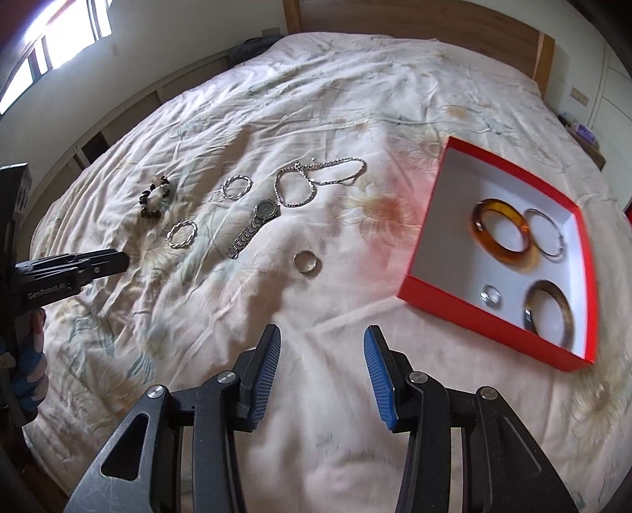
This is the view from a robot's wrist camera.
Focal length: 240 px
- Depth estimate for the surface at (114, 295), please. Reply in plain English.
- Along the camera's viewing axis, the surface at (114, 295) is 20.0 centimeters out.
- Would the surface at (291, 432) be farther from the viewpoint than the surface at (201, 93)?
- nope
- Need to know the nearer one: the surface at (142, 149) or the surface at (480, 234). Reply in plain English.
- Between the surface at (142, 149) and the surface at (480, 234), the lens is nearest to the surface at (480, 234).
